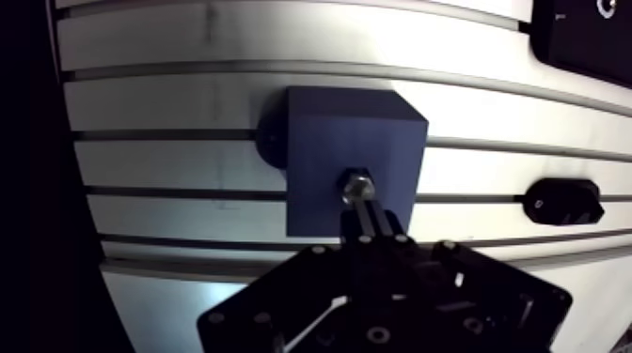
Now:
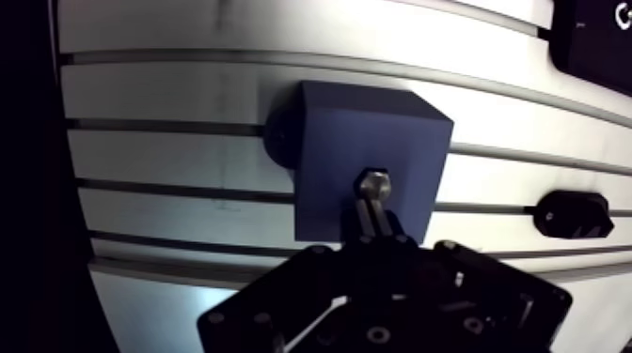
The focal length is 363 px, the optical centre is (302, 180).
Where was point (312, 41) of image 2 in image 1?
[296, 49]
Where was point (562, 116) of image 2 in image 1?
[547, 107]
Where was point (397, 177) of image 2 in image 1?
[378, 175]
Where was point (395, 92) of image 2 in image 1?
[377, 92]
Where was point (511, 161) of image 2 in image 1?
[496, 152]
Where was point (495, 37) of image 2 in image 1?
[474, 33]
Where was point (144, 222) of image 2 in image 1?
[150, 223]
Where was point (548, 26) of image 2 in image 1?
[529, 20]
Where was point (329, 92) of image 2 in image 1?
[312, 98]
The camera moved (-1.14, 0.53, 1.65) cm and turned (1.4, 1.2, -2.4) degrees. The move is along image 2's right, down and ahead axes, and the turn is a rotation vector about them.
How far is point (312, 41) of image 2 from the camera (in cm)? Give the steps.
Same point in image 1: (296, 49)
Lens distortion: too large to triangulate
Estimated depth ≈ 21.4 cm
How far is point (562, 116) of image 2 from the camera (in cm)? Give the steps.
Same point in image 1: (547, 107)
Lens distortion: too large to triangulate
Estimated depth ≈ 23.7 cm
